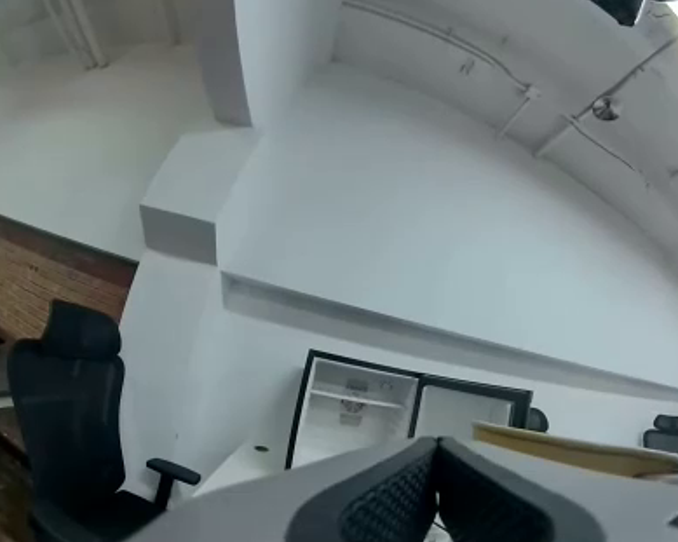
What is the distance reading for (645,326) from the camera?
4.086ft

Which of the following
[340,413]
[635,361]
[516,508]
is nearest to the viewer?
[516,508]

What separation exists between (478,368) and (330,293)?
0.928m

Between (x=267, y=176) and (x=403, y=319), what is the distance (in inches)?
38.98

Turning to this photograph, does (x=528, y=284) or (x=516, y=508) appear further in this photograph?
(x=528, y=284)

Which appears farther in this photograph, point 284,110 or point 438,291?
point 284,110

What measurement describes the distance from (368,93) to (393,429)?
6.431 feet

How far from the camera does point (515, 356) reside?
1.284 m

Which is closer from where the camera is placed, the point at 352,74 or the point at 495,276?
the point at 495,276

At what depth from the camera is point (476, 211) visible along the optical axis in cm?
142.1

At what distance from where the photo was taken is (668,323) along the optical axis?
49.75 inches

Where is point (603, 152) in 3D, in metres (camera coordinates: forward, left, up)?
(1.277, -1.864, 1.024)

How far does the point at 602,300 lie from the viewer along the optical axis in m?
1.298

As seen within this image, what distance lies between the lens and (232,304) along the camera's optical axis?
52.59 inches

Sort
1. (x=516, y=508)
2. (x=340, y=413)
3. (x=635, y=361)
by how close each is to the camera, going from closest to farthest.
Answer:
(x=516, y=508) → (x=340, y=413) → (x=635, y=361)

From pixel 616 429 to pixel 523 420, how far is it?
201.0 cm

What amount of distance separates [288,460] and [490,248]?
1.433 metres

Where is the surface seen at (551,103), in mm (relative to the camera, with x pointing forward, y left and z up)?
(1248, -1274, 1198)

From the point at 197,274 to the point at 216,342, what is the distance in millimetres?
334

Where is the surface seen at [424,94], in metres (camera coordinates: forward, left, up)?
(1.710, -0.526, 1.300)

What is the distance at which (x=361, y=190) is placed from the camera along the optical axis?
1.399m

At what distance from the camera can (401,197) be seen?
55.29 inches

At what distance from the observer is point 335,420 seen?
0.980 m
